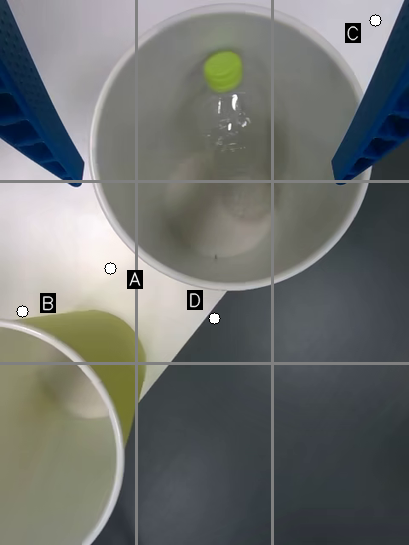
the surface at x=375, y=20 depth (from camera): 44.6 cm.
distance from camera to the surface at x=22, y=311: 48.1 cm.
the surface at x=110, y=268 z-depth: 47.6 cm.
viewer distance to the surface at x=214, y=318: 48.0 cm.
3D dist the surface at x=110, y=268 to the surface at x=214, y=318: 16.4 cm.
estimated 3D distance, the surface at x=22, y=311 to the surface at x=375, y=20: 63.2 cm.
